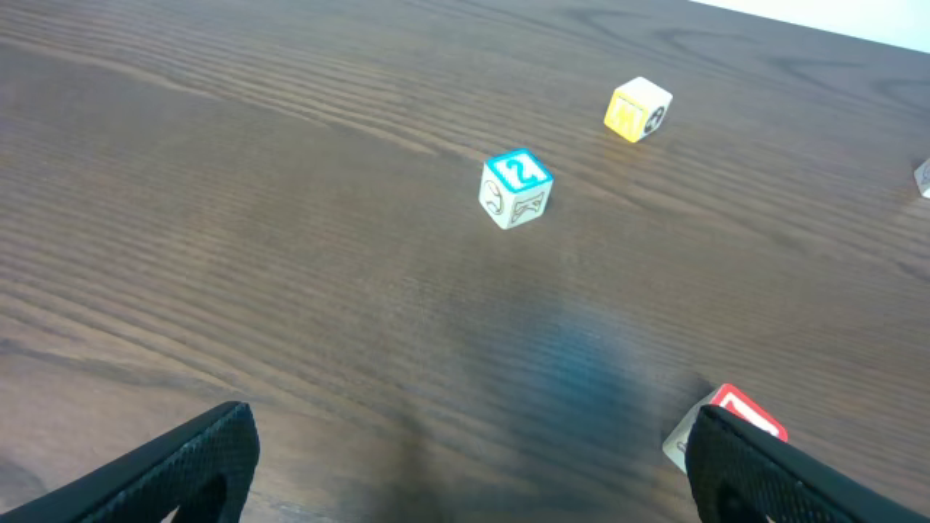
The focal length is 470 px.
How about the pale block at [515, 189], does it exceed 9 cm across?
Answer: No.
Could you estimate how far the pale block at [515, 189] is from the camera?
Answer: 0.255 m.
